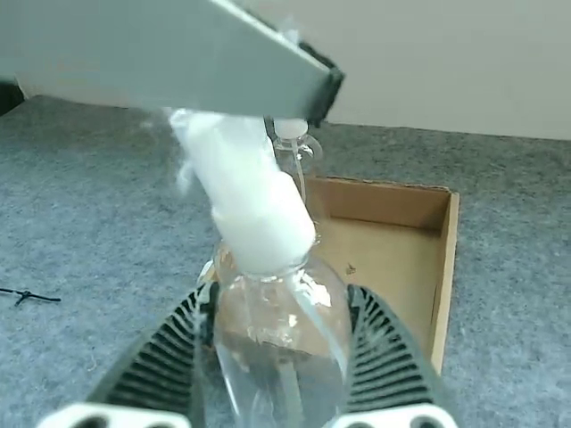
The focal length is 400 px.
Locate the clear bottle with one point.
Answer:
(277, 349)

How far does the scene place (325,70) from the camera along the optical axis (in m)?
0.09

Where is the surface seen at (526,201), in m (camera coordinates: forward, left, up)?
(0.343, -0.197, 0.012)

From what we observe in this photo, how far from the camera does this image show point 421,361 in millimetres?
88

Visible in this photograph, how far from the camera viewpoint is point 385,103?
449 mm

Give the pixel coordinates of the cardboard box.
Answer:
[442, 267]

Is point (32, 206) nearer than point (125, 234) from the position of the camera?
No

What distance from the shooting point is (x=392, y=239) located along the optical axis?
0.33 metres

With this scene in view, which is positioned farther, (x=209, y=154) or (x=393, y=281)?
(x=393, y=281)

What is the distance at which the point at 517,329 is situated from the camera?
0.26m

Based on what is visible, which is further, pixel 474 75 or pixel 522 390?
pixel 474 75

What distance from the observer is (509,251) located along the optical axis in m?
0.30

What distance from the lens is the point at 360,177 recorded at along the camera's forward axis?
0.40 metres

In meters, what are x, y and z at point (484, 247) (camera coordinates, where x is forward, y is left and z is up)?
(0.311, -0.146, -0.025)

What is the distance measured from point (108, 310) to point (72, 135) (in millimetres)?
341

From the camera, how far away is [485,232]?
1.057 ft

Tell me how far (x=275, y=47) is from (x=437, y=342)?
0.604ft

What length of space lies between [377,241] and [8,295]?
1.019ft

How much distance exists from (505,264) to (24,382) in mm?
347
